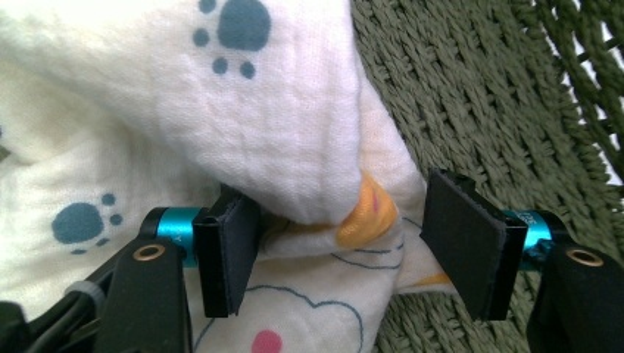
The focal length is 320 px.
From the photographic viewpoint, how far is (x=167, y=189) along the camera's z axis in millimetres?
90

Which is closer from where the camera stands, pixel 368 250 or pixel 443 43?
pixel 368 250

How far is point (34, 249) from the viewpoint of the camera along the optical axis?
83 millimetres

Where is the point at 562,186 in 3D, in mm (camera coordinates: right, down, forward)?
(94, 4, 118)

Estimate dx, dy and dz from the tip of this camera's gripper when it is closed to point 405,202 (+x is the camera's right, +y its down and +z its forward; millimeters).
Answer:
(18, 0, -19)

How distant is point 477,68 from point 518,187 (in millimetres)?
47

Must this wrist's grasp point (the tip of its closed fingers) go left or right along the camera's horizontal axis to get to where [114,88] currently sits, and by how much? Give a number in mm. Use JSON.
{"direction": "left", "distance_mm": 52}

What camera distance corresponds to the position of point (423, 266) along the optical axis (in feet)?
0.305

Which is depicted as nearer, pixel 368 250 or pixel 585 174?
pixel 368 250

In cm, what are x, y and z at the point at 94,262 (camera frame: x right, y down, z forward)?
(-6.0, 2.4, 8.8)

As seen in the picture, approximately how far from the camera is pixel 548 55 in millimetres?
122

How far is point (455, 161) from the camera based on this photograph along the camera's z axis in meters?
0.116

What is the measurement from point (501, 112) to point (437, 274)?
0.068m

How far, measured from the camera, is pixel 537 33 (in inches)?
4.81

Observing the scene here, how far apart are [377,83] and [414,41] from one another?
0.022m

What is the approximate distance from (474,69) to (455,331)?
9.6 centimetres

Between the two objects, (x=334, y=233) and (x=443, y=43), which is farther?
(x=443, y=43)

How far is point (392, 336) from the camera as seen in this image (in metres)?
0.111

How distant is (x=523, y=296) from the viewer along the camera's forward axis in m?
0.106

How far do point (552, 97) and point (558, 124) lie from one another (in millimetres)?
10

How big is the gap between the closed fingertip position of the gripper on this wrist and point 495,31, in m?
0.088

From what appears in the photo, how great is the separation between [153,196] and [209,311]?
38 millimetres

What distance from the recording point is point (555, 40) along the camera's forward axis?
0.392 ft

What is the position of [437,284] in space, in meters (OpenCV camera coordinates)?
(0.036, 0.031, 0.092)

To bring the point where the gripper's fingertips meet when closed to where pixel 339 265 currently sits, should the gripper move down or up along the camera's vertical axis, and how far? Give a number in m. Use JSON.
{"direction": "down", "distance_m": 0.018}
